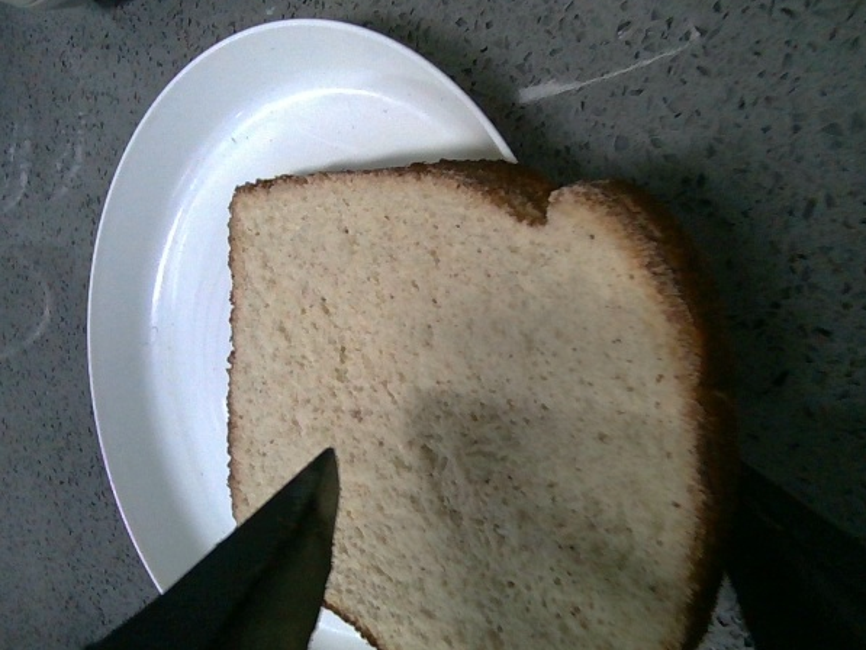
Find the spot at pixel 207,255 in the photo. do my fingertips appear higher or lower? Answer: lower
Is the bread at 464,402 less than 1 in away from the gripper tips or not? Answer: yes
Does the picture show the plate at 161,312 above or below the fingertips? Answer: above
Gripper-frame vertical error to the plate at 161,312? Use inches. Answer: down 1.0 in
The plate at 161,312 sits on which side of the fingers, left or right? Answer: left
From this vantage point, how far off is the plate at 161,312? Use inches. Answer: around 8.1 in
